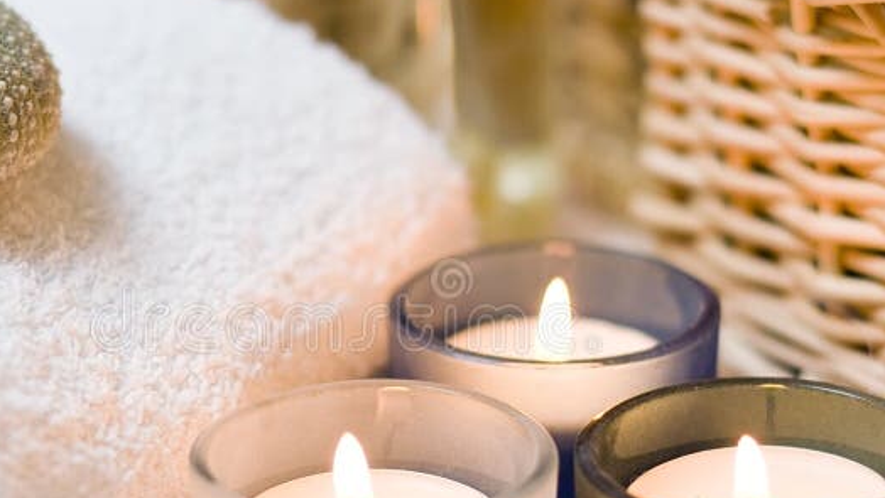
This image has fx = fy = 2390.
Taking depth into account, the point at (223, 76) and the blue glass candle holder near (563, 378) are 4 in apart.
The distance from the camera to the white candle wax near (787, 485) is 14 in.
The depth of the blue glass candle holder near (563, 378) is 15 in.
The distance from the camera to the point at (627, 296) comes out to 17 in.
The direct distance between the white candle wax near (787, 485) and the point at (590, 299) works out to 3 in.
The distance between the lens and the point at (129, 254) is 15 in.
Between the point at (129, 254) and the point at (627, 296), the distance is 4 in.
